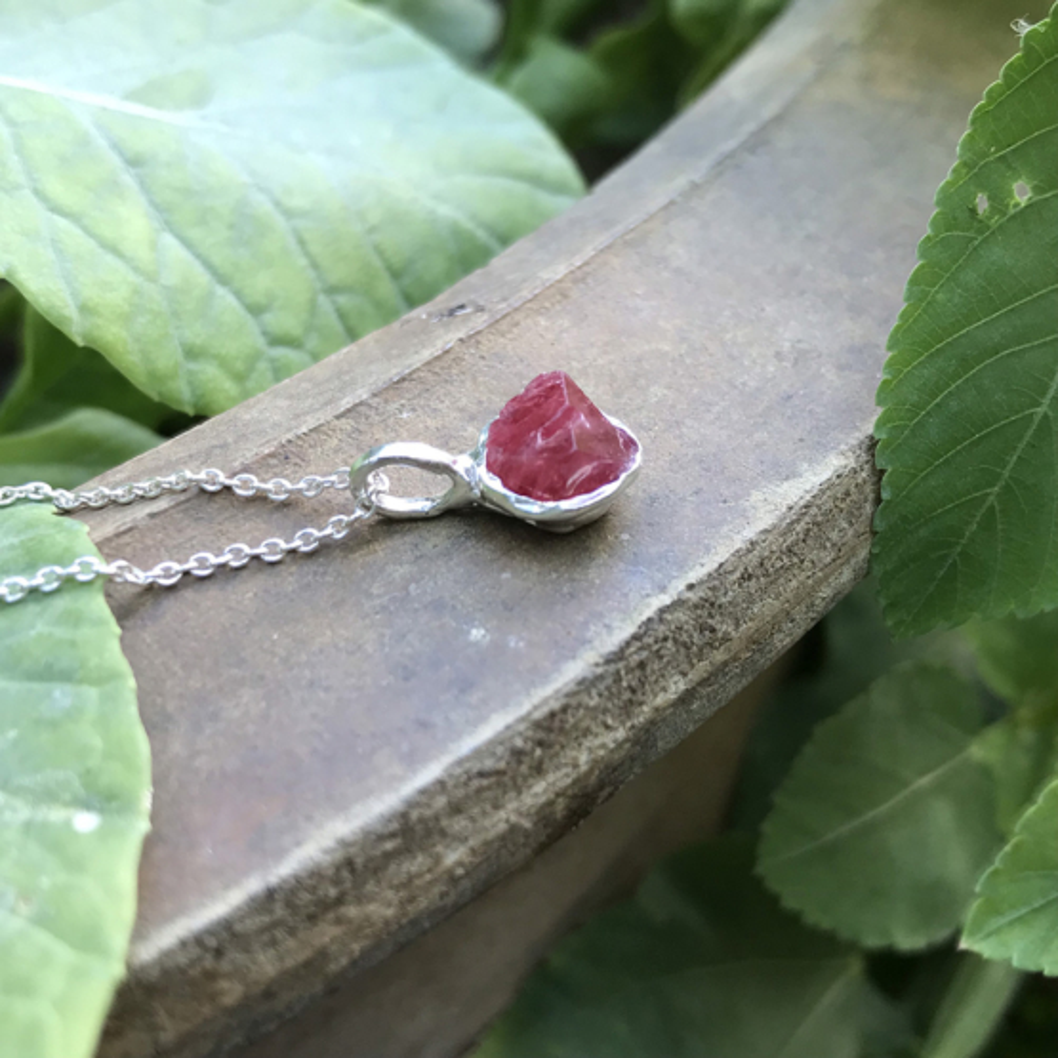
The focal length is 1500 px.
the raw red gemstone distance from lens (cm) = 9
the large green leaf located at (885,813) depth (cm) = 11
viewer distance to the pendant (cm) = 9
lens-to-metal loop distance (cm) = 9
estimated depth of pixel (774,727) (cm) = 14
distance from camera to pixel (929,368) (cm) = 9
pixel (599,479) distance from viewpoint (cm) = 9
